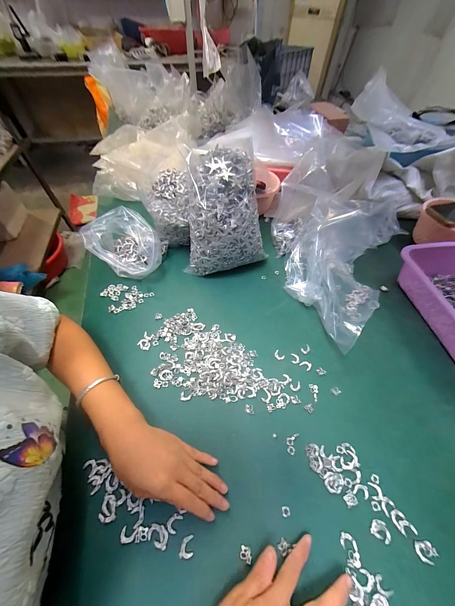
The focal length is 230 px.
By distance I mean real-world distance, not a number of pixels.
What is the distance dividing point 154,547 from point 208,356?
0.785ft

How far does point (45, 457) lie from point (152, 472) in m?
0.11

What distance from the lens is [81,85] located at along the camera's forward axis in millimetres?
1636

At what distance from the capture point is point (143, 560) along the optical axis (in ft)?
0.83

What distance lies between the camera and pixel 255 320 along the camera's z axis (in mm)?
459

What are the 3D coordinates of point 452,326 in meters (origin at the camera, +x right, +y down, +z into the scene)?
(0.414, 0.043, 0.417)

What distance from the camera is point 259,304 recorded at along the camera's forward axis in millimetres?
481

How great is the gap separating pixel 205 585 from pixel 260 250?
501mm

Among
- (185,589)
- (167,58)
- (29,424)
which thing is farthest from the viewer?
(167,58)

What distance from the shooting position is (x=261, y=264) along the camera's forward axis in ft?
1.80

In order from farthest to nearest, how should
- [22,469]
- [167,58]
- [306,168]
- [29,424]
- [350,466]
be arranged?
[167,58]
[306,168]
[350,466]
[29,424]
[22,469]

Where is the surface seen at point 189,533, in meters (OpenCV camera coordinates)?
(-0.045, 0.275, 0.270)

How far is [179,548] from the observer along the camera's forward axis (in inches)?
10.28

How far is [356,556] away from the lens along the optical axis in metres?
0.26

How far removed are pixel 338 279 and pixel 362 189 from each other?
28.2 centimetres

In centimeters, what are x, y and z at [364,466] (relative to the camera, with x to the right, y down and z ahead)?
(19.0, 22.7, 31.5)

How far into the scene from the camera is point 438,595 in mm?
247

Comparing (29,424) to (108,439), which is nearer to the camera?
(29,424)

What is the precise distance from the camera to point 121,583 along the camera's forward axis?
24.3cm

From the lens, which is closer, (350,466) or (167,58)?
(350,466)

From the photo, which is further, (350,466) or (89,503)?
(350,466)

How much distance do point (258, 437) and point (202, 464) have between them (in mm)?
87

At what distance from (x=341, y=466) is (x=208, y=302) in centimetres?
34.2
